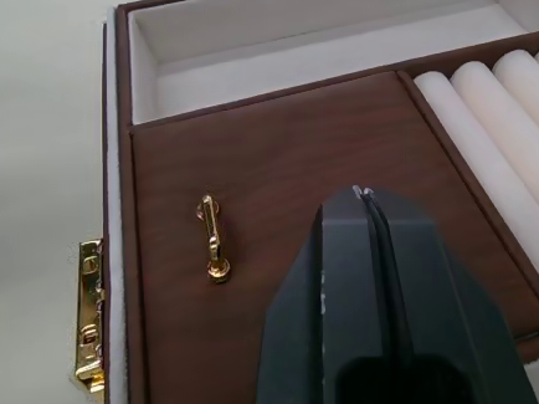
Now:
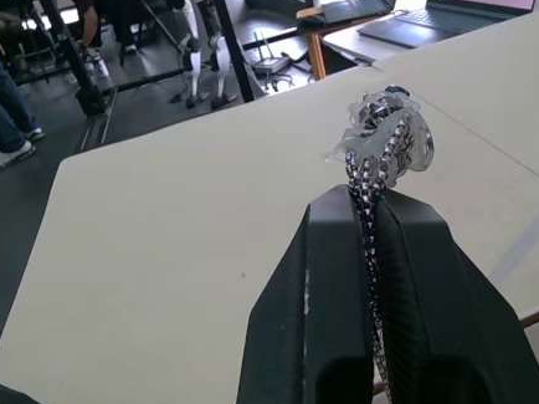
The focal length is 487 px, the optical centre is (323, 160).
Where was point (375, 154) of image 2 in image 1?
moved
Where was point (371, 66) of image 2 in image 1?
out of view
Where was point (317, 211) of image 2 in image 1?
on the gripper
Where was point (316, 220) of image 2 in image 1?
on the gripper
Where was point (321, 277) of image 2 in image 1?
on the gripper
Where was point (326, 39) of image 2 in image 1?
out of view
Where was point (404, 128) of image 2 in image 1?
moved
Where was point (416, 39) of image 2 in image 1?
out of view
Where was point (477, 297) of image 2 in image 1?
on the gripper
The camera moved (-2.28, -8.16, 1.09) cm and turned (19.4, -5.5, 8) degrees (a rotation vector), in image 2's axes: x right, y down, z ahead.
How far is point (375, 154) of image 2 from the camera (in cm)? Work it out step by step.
Same point in image 1: it moved, so can't triangulate
Estimated depth: about 10.1 cm
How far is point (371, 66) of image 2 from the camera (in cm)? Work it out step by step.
Same point in image 1: out of view, so can't triangulate
Estimated depth: about 64.9 cm
